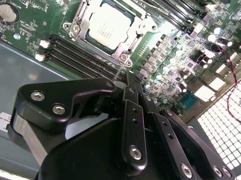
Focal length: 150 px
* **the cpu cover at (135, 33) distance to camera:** 18.3 centimeters
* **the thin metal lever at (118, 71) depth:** 21.4 centimeters
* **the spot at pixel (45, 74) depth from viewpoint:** 20.1 centimeters
